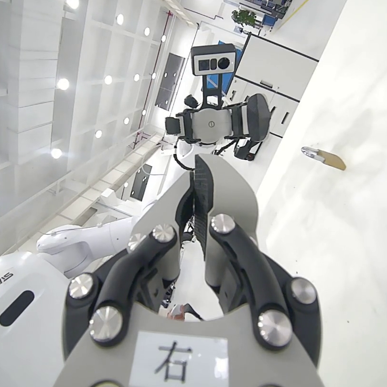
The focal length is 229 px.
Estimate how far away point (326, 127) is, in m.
0.436
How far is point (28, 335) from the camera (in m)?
0.355
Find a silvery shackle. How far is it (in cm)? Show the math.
Pixel: (310, 152)
Opposite edges: (302, 149), (323, 157)
Span in the image = √((323 − 302)² + (157 − 149)²) = 22 px
Real span ≈ 3.6 cm
Depth = focal length × real span ÷ span in the image = 229 × 3.6 ÷ 22 = 37.5 cm
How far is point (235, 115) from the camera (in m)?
0.314
